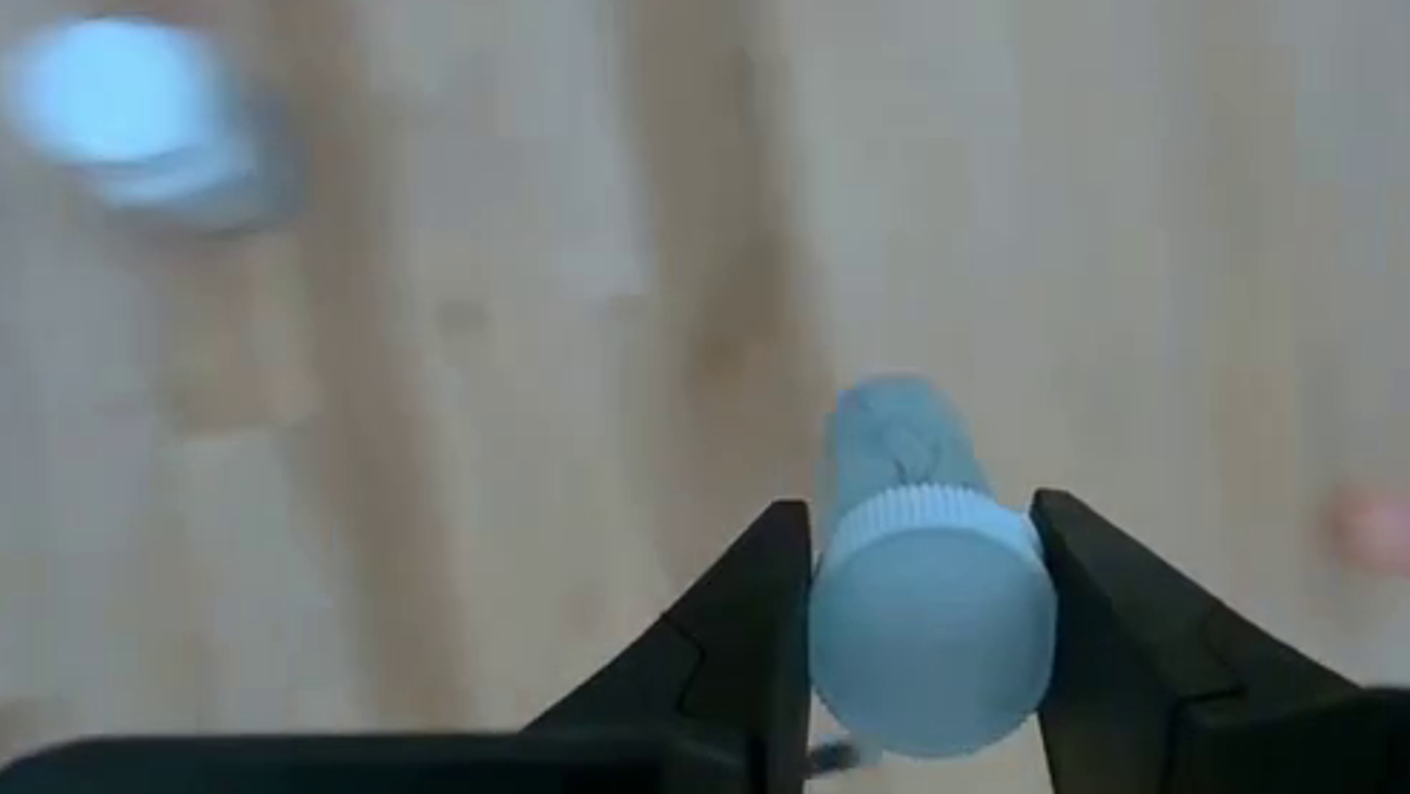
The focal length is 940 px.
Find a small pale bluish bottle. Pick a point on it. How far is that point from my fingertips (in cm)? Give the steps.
Where the fingertips would meet: at (892, 546), depth ~ 10.9 cm
Small pale bluish bottle: at (935, 603), depth ~ 8.9 cm
Forward = object depth - fingertip depth = 8.9 - 10.9 = -2.0 cm
Right of the fingertips ~ 0.2 cm
Down from the fingertips ~ 0.2 cm
Total distance = sqrt(forward**2 + right**2 + down**2) = sqrt((-2.0)**2 + 0.2**2 + 0.2**2) = 2.0 cm
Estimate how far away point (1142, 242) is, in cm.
32.4
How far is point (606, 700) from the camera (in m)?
0.06
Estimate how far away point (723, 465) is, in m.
0.37
